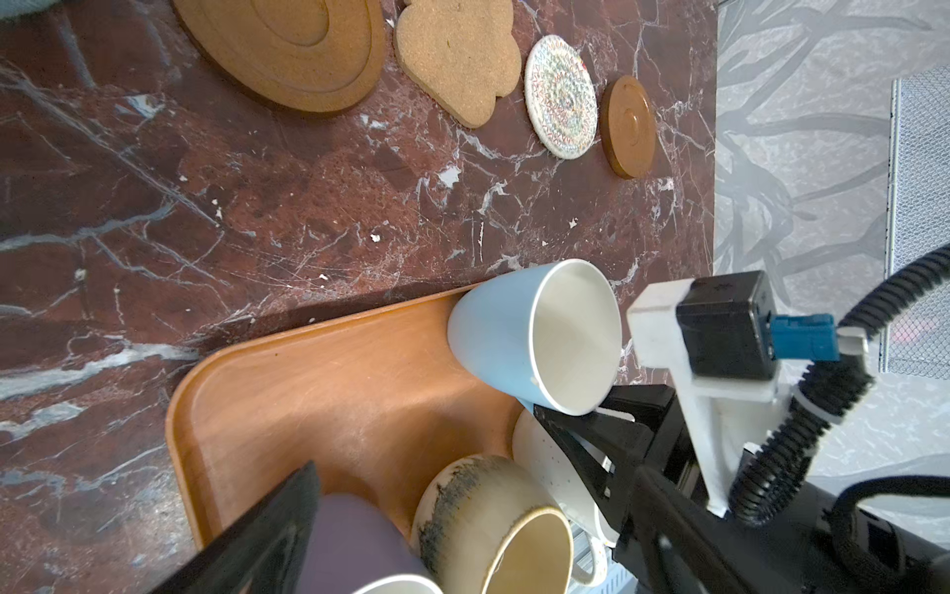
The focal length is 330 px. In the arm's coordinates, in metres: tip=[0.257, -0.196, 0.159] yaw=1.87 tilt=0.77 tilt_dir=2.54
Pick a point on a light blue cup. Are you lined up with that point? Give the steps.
Light blue cup: pixel (526, 337)
Spot straight below the gripper: (327, 378)
Offset right in the image ~ 0.073 m
Offset up in the image ~ 0.029 m
Image right, in the arm's axes = (cos(yaw), sin(yaw)) = (cos(1.87), sin(1.87)) = (-0.295, 0.956)
Image up, in the arm's axes = (-sin(yaw), cos(yaw)) = (-0.956, -0.295)
Move = offset right * image right + offset up * image up = 0.073 * (-0.295, 0.956) + 0.029 * (-0.956, -0.295) = (-0.049, 0.061) m
Goal = tip + move = (0.257, -0.196) + (-0.049, 0.061) = (0.208, -0.135) m
Length of the move = sqrt((-0.049)**2 + 0.061**2) = 0.078 m
Lined up (within 0.02 m)? 0.078 >= 0.02, so no
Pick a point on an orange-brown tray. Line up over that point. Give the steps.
Orange-brown tray: pixel (354, 392)
Spot straight below the gripper: (327, 378)
Offset right in the image ~ 0.016 m
Offset up in the image ~ -0.011 m
Image right, in the arm's axes = (cos(yaw), sin(yaw)) = (cos(1.87), sin(1.87)) = (-0.295, 0.956)
Image up, in the arm's axes = (-sin(yaw), cos(yaw)) = (-0.956, -0.295)
Move = offset right * image right + offset up * image up = 0.016 * (-0.295, 0.956) + (-0.011) * (-0.956, -0.295) = (0.006, 0.019) m
Goal = tip + move = (0.257, -0.196) + (0.006, 0.019) = (0.263, -0.177) m
Length of the move = sqrt(0.006**2 + 0.019**2) = 0.01992 m
Lined up to begin with (within 0.02 m)? 0.01992 < 0.02, so yes
